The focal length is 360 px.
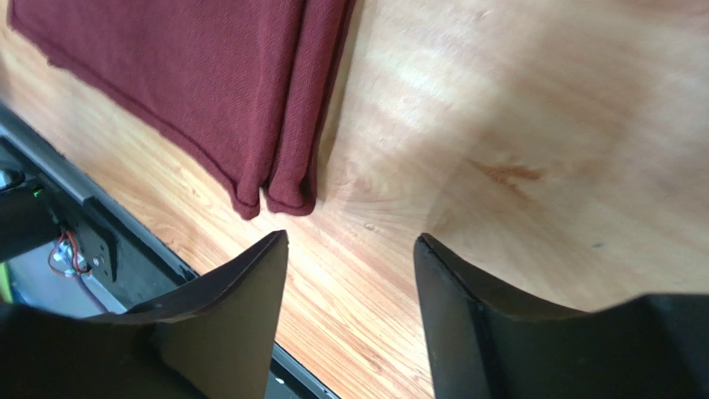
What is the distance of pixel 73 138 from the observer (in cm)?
30.7

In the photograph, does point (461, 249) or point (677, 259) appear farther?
point (461, 249)

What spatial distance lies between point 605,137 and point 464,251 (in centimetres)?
6.6

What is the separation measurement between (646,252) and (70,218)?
454 millimetres

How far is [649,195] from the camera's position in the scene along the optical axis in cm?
10.7

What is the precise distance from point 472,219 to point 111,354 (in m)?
0.124

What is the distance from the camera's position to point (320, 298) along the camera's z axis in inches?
8.43

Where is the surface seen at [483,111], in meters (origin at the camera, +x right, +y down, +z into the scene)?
(0.046, -0.030, 0.123)

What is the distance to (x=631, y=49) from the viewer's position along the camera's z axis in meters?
0.096

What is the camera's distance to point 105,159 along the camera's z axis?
29.0 centimetres

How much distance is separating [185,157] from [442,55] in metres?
0.175

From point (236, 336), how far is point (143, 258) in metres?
0.290

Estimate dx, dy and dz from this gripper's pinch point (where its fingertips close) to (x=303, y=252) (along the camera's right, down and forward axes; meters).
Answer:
(-0.026, 0.014, 0.055)

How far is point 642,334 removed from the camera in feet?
0.116

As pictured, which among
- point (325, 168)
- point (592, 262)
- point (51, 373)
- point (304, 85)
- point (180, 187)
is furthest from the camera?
point (180, 187)

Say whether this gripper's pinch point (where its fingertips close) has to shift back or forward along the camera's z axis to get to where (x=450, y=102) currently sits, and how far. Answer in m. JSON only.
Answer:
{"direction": "back", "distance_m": 0.022}

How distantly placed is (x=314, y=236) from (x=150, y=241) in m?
0.202

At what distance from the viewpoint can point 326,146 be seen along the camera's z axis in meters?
0.165

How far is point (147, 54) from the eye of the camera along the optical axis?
0.664ft

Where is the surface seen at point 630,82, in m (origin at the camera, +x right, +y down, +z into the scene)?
(0.078, -0.032, 0.099)

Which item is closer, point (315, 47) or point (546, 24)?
point (546, 24)

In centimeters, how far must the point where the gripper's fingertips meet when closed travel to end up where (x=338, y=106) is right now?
5.7

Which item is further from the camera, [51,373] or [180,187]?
[180,187]

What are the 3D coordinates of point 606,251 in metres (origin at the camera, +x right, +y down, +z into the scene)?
(0.087, 0.018, 0.120)

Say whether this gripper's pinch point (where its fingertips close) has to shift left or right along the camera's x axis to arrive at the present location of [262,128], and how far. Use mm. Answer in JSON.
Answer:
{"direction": "left", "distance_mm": 40}

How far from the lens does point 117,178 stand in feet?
0.962

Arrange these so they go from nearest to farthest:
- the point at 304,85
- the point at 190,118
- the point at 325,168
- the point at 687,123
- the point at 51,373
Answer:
the point at 51,373 < the point at 687,123 < the point at 304,85 < the point at 325,168 < the point at 190,118
